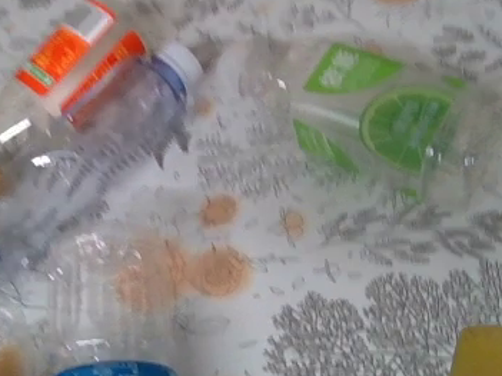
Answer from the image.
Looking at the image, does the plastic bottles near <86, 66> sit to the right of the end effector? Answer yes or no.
No.
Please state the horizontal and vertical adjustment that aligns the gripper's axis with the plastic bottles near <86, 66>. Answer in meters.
Left 0.053 m, then down 0.038 m.
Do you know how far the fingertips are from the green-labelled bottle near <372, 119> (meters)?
0.217 m.
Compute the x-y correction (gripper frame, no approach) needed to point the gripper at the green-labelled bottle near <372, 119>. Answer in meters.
Right 0.103 m, then down 0.035 m.
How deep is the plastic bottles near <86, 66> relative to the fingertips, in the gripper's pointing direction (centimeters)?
28.6 cm.
